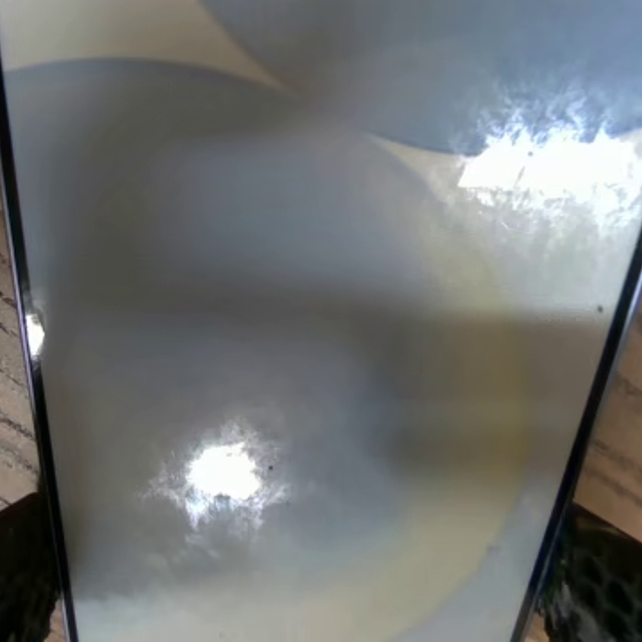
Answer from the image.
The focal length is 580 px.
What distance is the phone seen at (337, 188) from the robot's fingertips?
It's 5.6 centimetres.
